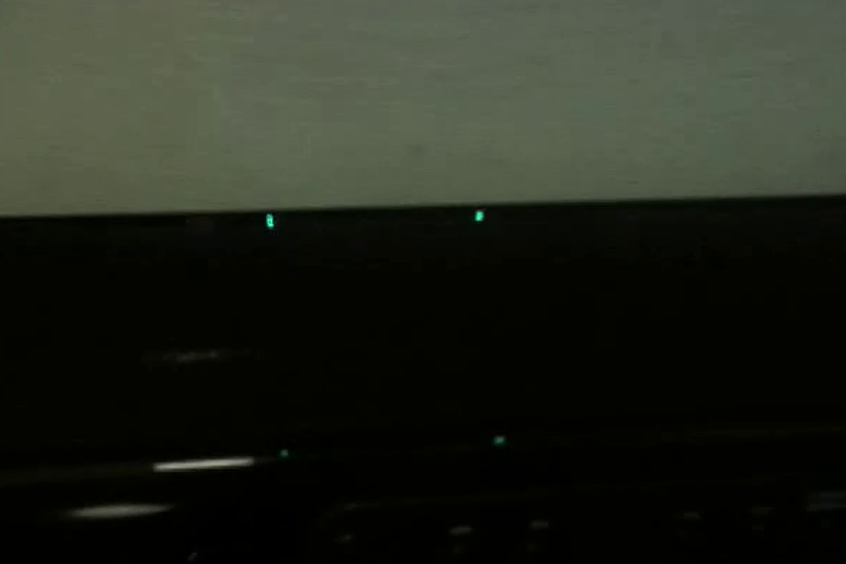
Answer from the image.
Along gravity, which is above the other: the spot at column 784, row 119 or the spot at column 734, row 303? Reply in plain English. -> It's the spot at column 734, row 303.
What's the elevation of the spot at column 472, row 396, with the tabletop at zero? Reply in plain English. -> It's 2.9 inches up.
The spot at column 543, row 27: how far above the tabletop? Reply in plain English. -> It's 0.0 inches up.
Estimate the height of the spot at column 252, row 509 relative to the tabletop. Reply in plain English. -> Its height is 3.2 inches.
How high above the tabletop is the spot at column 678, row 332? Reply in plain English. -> Its height is 2.5 inches.
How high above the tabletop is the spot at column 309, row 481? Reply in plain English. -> Its height is 3.3 inches.
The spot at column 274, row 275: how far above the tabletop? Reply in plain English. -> Its height is 1.9 inches.
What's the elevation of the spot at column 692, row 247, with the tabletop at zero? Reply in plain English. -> It's 1.8 inches up.
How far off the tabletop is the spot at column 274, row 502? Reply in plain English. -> Its height is 3.3 inches.
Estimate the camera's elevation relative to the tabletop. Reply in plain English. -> The camera is at 9.4 inches.
